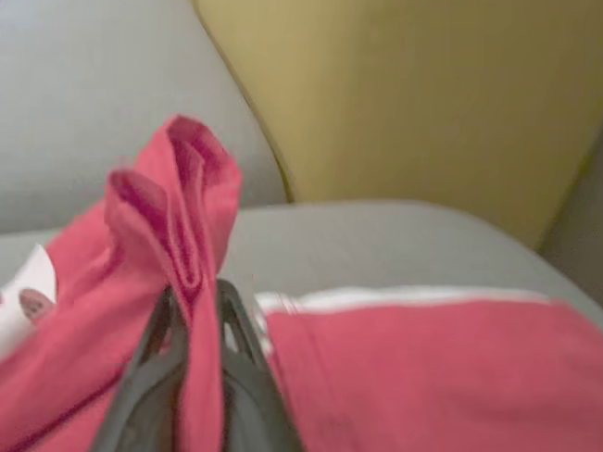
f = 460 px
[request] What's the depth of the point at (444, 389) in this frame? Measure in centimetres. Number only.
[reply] 17.8
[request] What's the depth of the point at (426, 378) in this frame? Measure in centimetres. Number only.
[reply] 18.1
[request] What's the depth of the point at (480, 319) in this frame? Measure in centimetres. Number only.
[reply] 21.3
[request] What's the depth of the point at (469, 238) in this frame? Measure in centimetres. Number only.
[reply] 36.8
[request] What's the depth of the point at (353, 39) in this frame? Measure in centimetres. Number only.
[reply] 42.6
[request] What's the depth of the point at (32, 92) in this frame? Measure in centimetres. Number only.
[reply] 52.8
